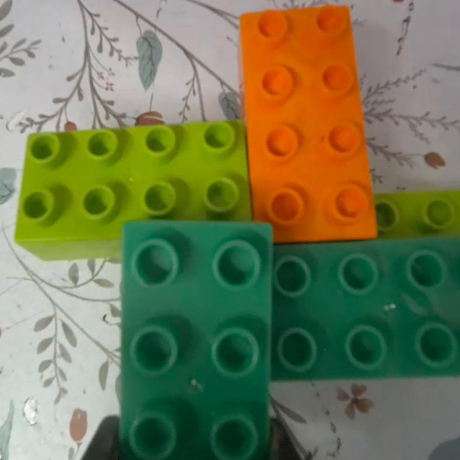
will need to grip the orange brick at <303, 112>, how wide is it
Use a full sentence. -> The true width of the orange brick at <303, 112> is 3.4 cm.
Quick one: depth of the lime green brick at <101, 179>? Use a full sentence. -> The lime green brick at <101, 179> is at a depth of 12.3 cm.
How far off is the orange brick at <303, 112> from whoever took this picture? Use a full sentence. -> Judging by eye, the orange brick at <303, 112> is 11.7 cm from the camera.
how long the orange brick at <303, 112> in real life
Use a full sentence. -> The longest side of the orange brick at <303, 112> is approximately 7.0 cm.
